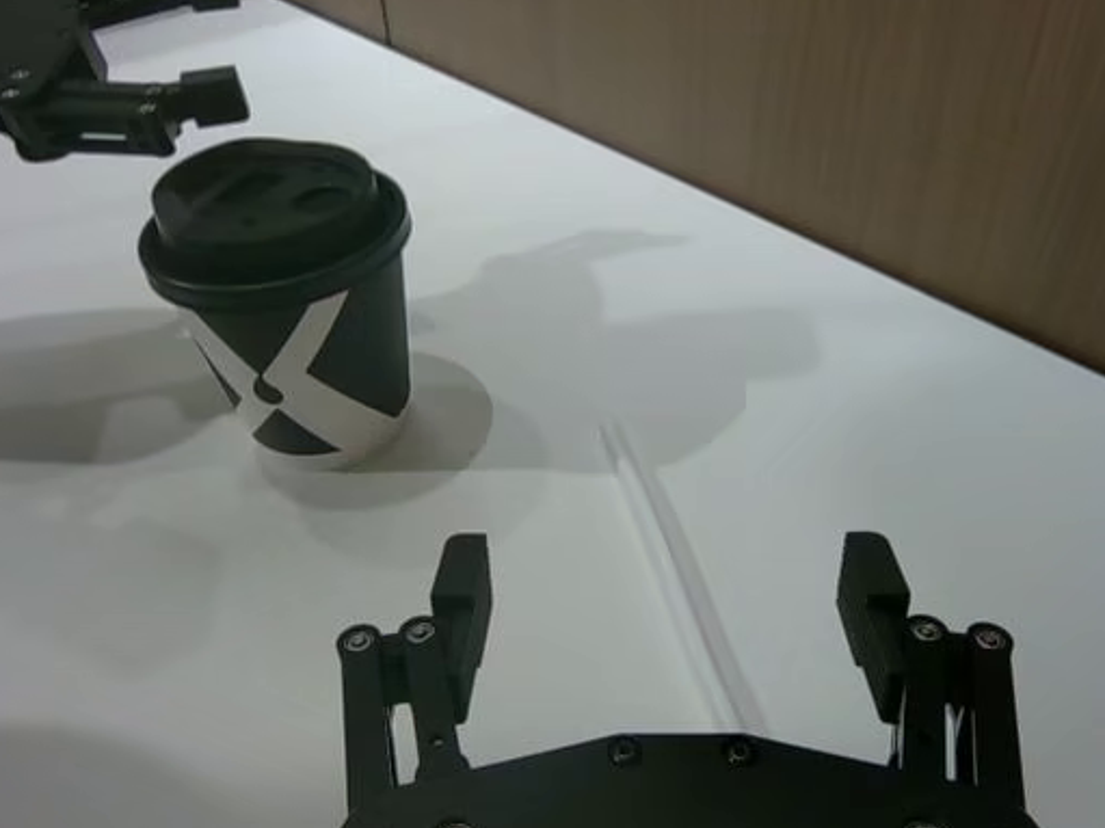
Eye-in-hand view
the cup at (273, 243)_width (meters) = 0.07
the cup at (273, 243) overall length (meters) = 0.12
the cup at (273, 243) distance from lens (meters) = 0.26
